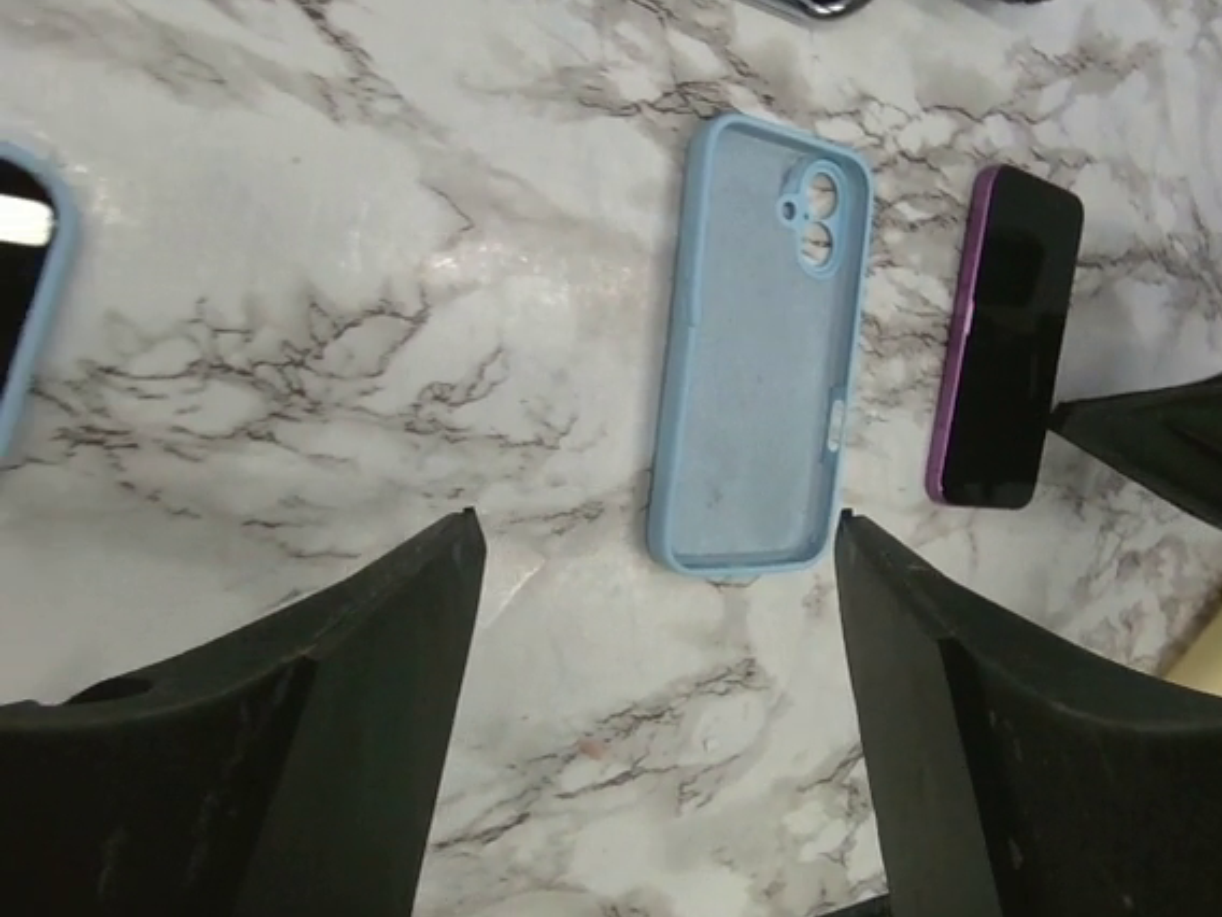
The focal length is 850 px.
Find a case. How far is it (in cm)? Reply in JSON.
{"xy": [754, 379], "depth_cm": 29.2}
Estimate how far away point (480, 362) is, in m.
0.238
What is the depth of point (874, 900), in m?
0.378
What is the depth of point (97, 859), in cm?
5.8
